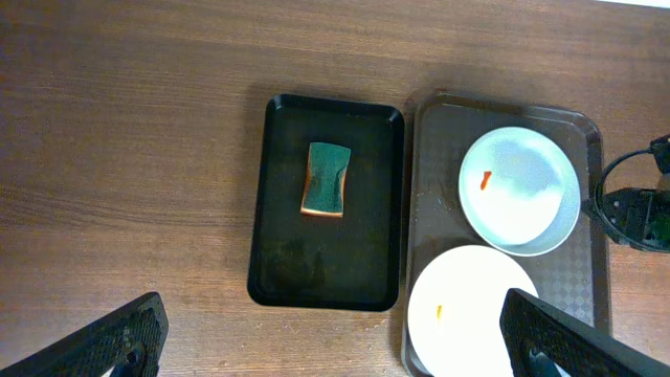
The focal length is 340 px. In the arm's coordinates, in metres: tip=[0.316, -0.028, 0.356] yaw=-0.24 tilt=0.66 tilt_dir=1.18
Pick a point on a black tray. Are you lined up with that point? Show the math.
Black tray: at (325, 265)
Going straight down, the gripper lands at: (303, 266)
Offset right in the image ≈ 0.028 m
Offset up in the image ≈ 0.002 m
Image right, in the arm's axes = (cos(yaw), sin(yaw)) = (cos(-0.24), sin(-0.24)) = (0.971, -0.238)
Image up, in the arm's axes = (-sin(yaw), cos(yaw)) = (0.238, 0.971)
Move = offset right × image right + offset up × image up = 0.028 × (0.971, -0.238) + 0.002 × (0.238, 0.971) = (0.028, -0.005) m
Target = tip + move = (0.316, -0.028) + (0.028, -0.005) = (0.344, -0.033) m
Length of the move = √(0.028² + (-0.005)²) = 0.028 m
Lined up (within 0.02 m)? 0.028 ≥ 0.02, so no
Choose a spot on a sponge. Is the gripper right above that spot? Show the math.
Sponge: at (329, 155)
Going straight down, the gripper lands at: (303, 266)
Offset right in the image ≈ 0.030 m
Offset up in the image ≈ 0.147 m
Image right, in the arm's axes = (cos(yaw), sin(yaw)) = (cos(-0.24), sin(-0.24)) = (0.971, -0.238)
Image up, in the arm's axes = (-sin(yaw), cos(yaw)) = (0.238, 0.971)
Move = offset right × image right + offset up × image up = 0.030 × (0.971, -0.238) + 0.147 × (0.238, 0.971) = (0.064, 0.136) m
Target = tip + move = (0.316, -0.028) + (0.064, 0.136) = (0.380, 0.108) m
Length of the move = √(0.064² + 0.136²) = 0.150 m
Lined up (within 0.02 m)? 0.150 ≥ 0.02, so no
